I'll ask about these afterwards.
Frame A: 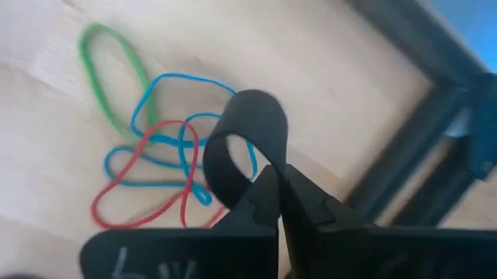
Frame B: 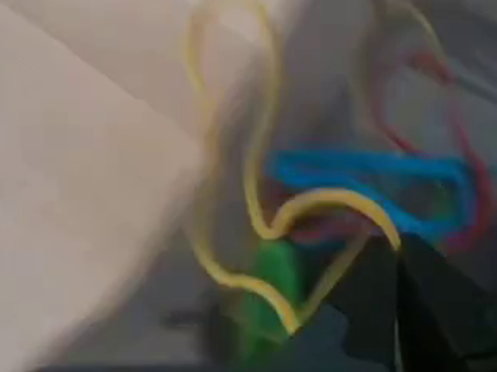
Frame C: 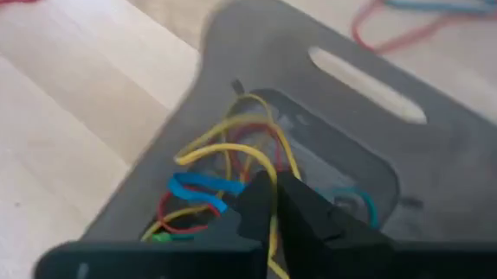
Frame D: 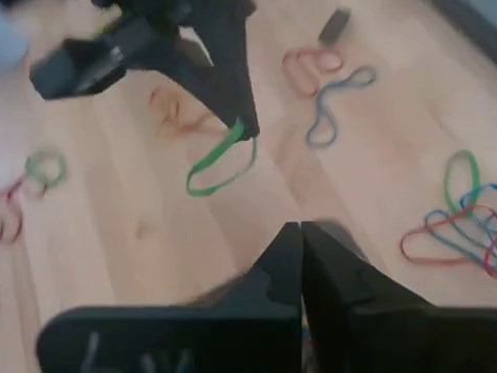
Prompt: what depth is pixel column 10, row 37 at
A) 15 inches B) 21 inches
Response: B

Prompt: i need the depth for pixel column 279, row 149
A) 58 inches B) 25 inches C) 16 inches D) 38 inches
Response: C

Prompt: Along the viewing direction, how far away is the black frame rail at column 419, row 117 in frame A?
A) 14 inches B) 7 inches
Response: B

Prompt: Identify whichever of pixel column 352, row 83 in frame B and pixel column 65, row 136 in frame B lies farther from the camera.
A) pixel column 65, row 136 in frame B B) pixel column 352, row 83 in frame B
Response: A

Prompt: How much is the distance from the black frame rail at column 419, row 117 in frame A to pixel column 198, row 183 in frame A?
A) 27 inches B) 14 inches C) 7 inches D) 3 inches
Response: C

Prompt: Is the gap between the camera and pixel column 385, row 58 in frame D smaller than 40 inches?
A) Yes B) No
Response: A

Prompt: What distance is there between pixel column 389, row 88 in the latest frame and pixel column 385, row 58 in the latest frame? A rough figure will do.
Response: 2 inches

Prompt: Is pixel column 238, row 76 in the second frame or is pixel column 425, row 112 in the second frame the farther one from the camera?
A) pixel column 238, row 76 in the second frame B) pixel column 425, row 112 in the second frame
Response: A

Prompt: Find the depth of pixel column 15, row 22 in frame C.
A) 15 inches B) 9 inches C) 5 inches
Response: B

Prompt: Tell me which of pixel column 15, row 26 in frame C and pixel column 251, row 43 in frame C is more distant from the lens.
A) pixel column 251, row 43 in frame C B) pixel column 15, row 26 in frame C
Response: B

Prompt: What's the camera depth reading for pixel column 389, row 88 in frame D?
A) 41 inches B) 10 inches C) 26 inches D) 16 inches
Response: D

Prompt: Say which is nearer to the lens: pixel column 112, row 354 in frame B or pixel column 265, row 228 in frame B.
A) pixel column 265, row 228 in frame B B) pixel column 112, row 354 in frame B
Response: A

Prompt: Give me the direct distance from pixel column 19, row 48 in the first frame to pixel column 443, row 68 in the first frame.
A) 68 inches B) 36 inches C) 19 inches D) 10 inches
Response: D

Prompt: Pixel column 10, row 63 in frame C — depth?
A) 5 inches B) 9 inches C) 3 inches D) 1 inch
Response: B

